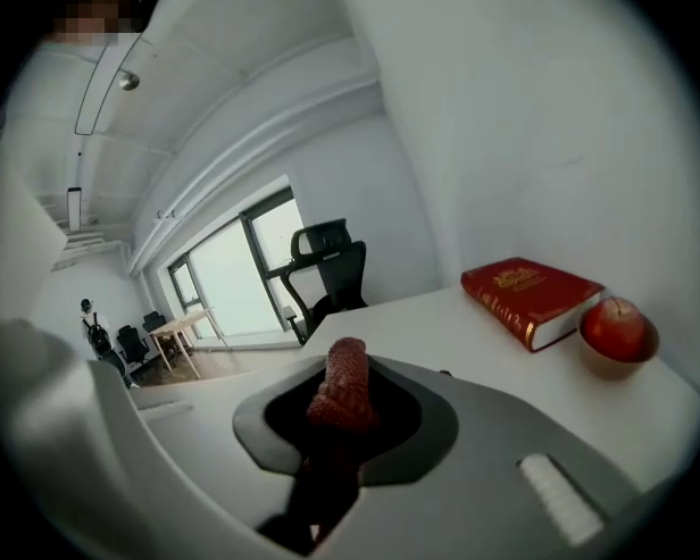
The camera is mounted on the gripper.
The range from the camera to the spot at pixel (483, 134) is 1 ft.
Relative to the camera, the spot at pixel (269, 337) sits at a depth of 7 ft.
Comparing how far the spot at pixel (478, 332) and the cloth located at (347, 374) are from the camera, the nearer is the cloth located at (347, 374).
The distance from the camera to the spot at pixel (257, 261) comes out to 7 ft.
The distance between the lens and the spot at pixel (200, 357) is 8 ft.
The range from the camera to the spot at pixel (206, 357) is 7 ft.
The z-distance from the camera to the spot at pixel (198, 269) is 8 ft.
